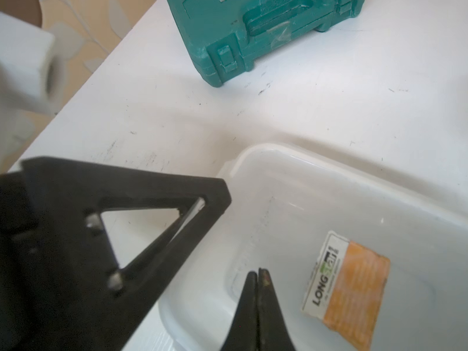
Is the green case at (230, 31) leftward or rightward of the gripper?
Left.
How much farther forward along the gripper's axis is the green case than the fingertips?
21.5 centimetres.
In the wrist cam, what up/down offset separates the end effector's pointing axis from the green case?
Up by 12.4 centimetres.
